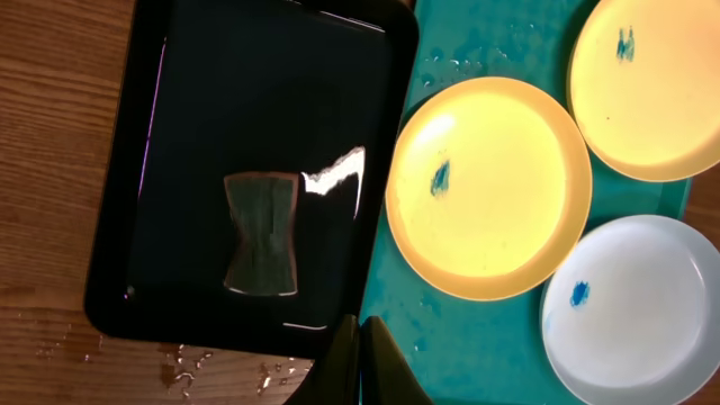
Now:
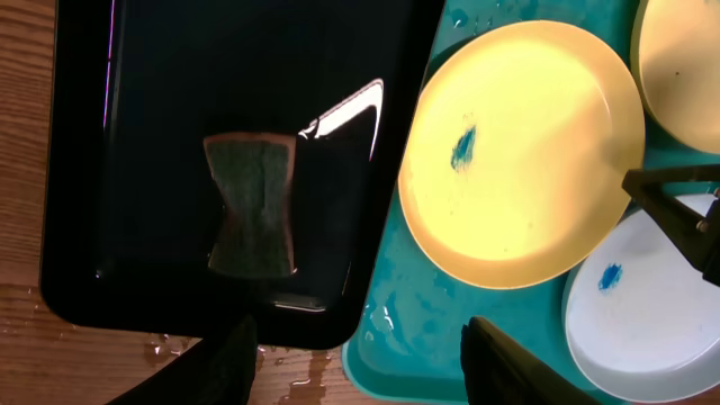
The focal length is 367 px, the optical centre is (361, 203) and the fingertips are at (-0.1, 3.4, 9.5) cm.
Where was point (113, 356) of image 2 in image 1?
[132, 377]
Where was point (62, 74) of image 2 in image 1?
[119, 129]
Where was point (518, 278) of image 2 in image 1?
[496, 291]
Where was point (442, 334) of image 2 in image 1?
[432, 352]
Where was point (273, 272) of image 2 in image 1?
[280, 291]
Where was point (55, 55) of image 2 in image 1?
[116, 118]
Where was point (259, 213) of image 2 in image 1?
[268, 237]
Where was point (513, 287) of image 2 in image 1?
[493, 299]
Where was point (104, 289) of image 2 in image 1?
[131, 310]
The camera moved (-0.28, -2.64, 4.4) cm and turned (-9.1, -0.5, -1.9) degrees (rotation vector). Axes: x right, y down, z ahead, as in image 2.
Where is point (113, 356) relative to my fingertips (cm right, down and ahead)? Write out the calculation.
Same point in image 1: (132, 377)
Lens distortion: small
Corrected for the turn = (132, 377) rotated by (9.1, 0.5, 1.9) degrees = (145, 302)
Parallax in y = 302 − 356 = -54 px
Pixels from centre = 302 − 203 = 99 px
Depth = (focal length × move down − pixels from centre × move ahead) ÷ parallax = (367 × (-2.64) − 99 × 4.4) ÷ (-54) = (-968.88 − 435.6) ÷ (-54) = -1404.48 ÷ (-54) = 26.0 cm
Right of the camera ≈ -17.9 cm
Down from the camera ≈ 10.9 cm
From the fingertips = (right, down, depth) − fingertips = (-17.9, 10.9, 26.0) − (-0.1, 3.4, 9.5) = (-17.8, 7.5, 16.5) cm
Is that point where the fingertips would close? no
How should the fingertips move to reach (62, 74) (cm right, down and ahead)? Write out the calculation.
Same point in image 1: (119, 129)
Lens distortion: small
Corrected for the turn = (119, 129) rotated by (9.1, 0.5, 1.9) degrees = (116, 58)
Parallax in x = 116 − 62 = 54 px
Pixels from centre = 116 − 361 = -245 px
Depth = (focal length × move right − pixels from centre × move ahead) ÷ parallax = (367 × (-0.28) − (-245) × 4.4) ÷ 54 = (-102.76 − (-1078)) ÷ 54 = 975.24 ÷ 54 = 18.1 cm
Right of the camera ≈ -15.0 cm
Down from the camera ≈ -6.4 cm
From the fingertips = (right, down, depth) − fingertips = (-15.0, -6.4, 18.1) − (-0.1, 3.4, 9.5) = (-14.9, -9.8, 8.6) cm
Is that point where the fingertips would close? no
